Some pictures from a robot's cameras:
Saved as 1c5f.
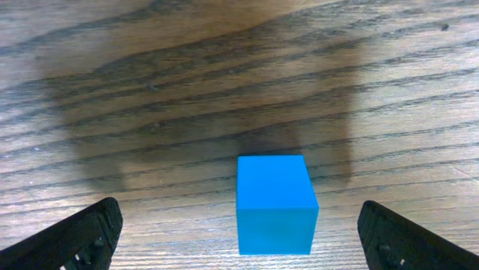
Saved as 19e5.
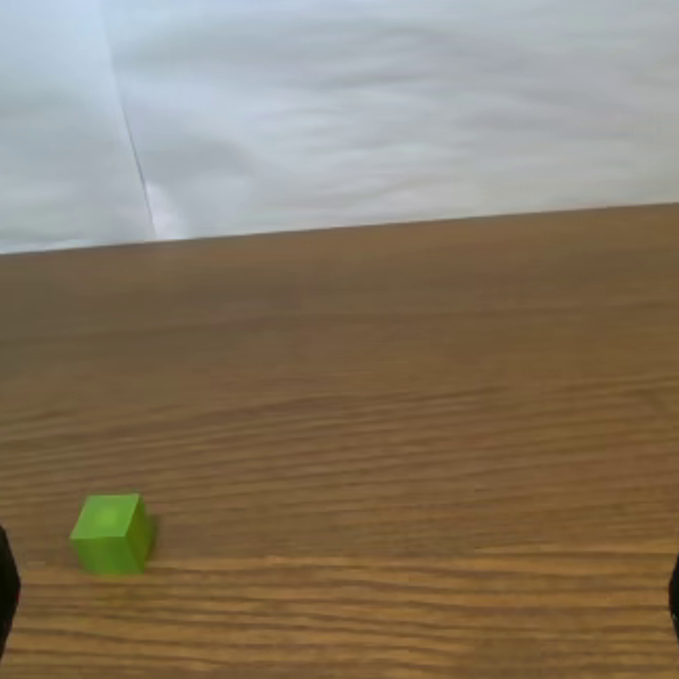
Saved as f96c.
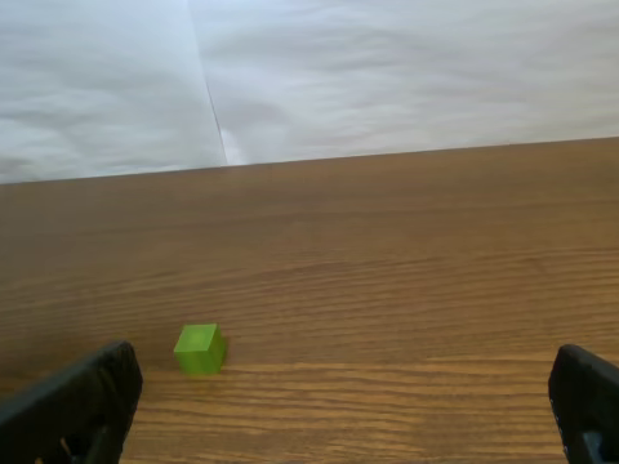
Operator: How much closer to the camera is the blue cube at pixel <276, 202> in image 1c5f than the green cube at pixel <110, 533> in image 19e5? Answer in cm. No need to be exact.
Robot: 23 cm.
